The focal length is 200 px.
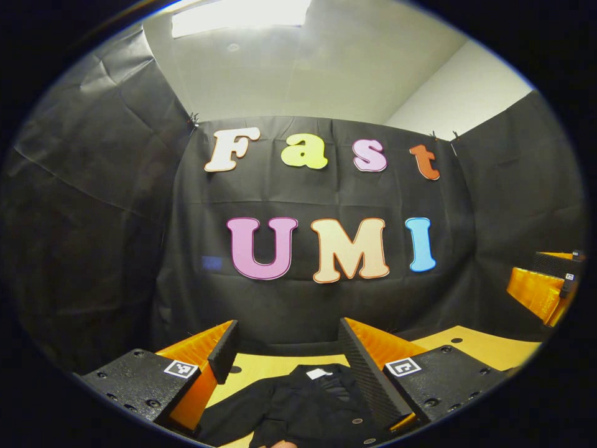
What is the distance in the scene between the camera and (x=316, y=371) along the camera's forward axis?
43.0 centimetres

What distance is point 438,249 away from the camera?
2.551 feet

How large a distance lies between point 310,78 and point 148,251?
2.332m

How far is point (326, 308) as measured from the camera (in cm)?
73.2

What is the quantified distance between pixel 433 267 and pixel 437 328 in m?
0.343

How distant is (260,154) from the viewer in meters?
0.938

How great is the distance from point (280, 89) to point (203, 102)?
1038 mm

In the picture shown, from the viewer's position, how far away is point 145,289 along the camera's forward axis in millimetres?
595

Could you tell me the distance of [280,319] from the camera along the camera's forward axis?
2.375 ft

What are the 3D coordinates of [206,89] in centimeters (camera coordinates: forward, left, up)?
(167.4, 109.9, 189.5)

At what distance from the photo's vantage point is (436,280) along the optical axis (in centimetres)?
72.9

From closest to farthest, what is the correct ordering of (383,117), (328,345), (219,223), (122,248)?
1. (122,248)
2. (328,345)
3. (219,223)
4. (383,117)

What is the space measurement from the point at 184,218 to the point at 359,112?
2436mm

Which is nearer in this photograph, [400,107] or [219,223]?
[219,223]

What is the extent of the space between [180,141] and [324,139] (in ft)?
2.622

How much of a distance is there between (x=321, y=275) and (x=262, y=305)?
283mm

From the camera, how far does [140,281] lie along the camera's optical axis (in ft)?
1.862

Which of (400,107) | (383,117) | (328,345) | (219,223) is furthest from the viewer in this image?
(383,117)

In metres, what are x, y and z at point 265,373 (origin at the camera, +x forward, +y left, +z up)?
(0.435, 0.094, -0.522)

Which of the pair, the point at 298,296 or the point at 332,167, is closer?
the point at 298,296

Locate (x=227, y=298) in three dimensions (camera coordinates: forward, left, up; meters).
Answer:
(0.754, 0.305, -0.367)

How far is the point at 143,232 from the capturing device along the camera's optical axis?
0.621m

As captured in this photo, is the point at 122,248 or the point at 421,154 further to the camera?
the point at 421,154
